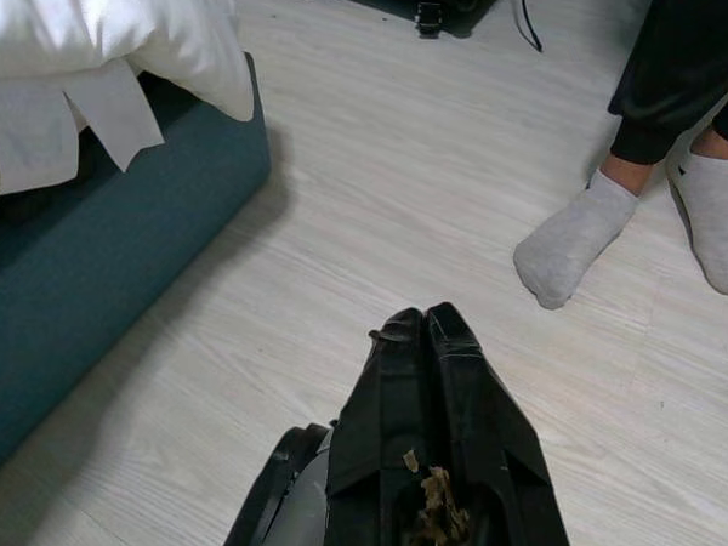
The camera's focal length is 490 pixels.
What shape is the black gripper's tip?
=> Tapered to a narrow point.
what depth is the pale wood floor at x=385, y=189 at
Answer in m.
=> ~0.729 meters.
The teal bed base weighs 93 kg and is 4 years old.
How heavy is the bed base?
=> The bed base weighs 93 kg.
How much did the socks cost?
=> Can't tell from the photo.
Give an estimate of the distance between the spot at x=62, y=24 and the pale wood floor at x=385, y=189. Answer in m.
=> ~0.483 meters.
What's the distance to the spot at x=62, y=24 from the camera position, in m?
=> ~0.295 meters.
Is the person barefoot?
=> No, the person is wearing socks.
